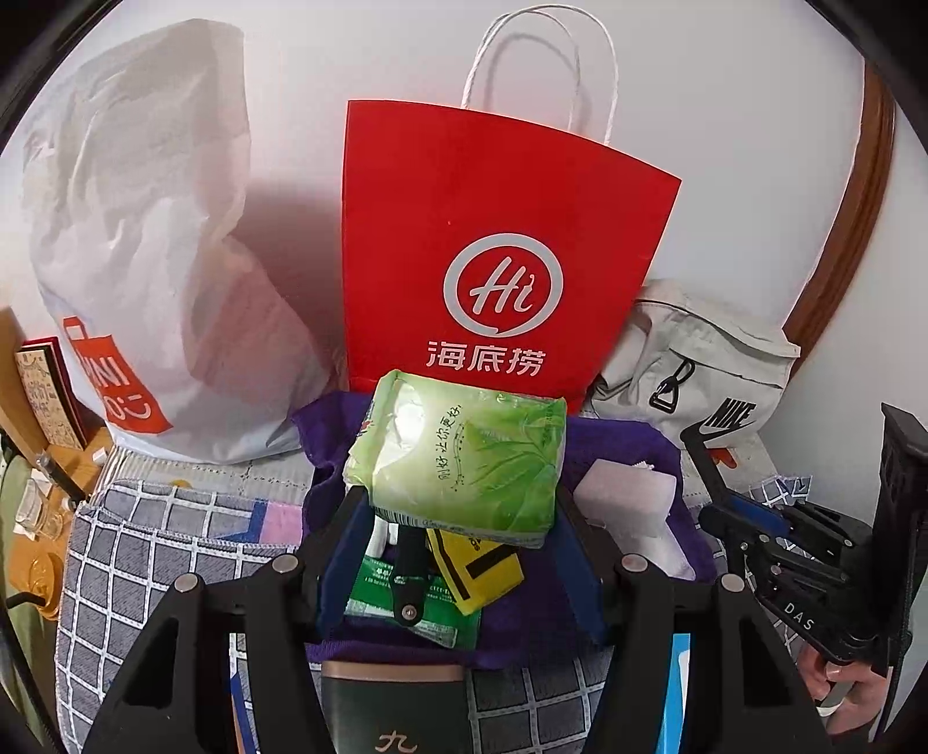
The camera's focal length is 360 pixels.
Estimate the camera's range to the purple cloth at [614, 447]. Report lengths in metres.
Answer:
0.342 metres
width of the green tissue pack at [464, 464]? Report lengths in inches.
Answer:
2.8 inches
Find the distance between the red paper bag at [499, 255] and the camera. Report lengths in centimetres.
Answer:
22.1 centimetres
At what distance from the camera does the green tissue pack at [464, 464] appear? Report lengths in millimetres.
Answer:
113 millimetres
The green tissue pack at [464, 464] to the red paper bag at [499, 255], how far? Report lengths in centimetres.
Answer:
16.2 centimetres
